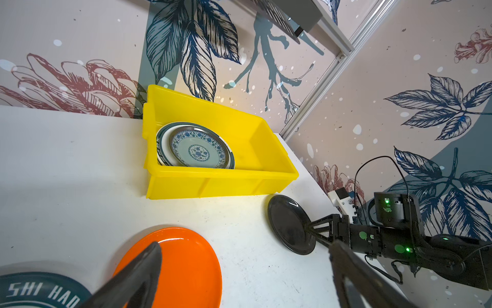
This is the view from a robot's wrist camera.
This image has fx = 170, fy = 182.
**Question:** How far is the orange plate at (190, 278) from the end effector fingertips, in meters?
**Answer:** about 0.236 m

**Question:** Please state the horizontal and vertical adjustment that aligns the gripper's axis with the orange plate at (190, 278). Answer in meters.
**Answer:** left 0.085 m; down 0.199 m

